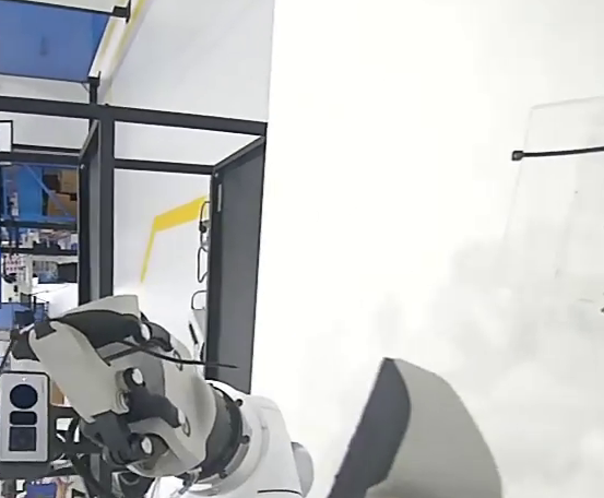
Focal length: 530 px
The camera sees the point at x=170, y=85 at a depth of 3.0 meters.
In this image, the depth of the point at x=340, y=122 is roughly 0.5 meters.
Measured from the camera, the point at x=168, y=190 is 2.9 meters away.
Between the point at x=321, y=40 and the point at x=157, y=150, the lens is nearest to the point at x=321, y=40.
Measured in 3D, the distance from the point at x=340, y=122 to the point at x=70, y=55 is 3.8 meters.
The estimated depth of the point at x=70, y=55 from the camera is 3.7 meters.
Straight-line distance, the point at x=170, y=85 to the point at x=321, y=40: 2.6 meters.
Measured from the camera, the point at x=72, y=89 is 4.2 meters away.
